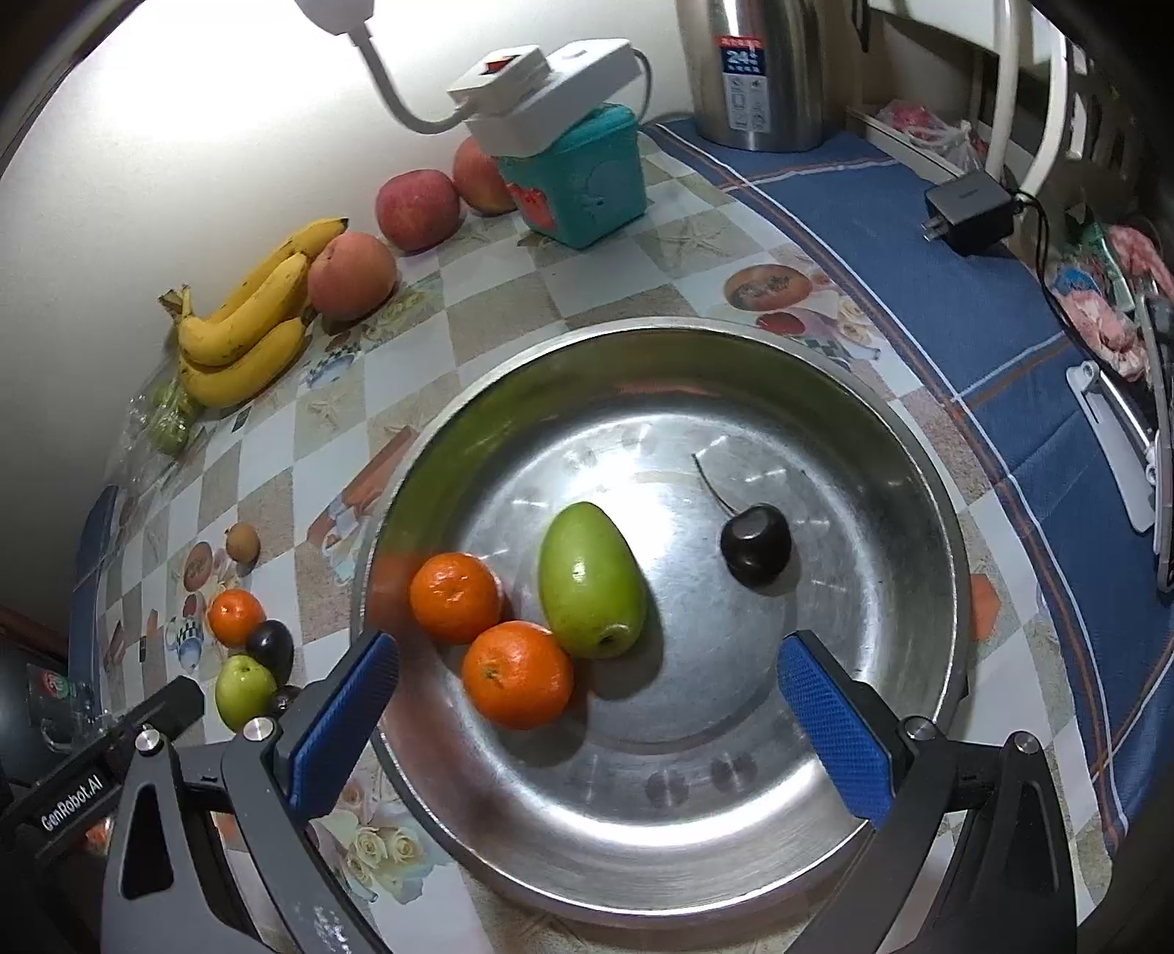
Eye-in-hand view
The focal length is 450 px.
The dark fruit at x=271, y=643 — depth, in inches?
7.5
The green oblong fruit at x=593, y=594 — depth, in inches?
5.7
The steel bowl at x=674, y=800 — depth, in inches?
5.5
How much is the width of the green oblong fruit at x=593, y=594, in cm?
3.4
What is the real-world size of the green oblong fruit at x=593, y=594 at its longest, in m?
0.055
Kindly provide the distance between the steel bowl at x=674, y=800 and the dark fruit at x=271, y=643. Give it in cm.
21.1
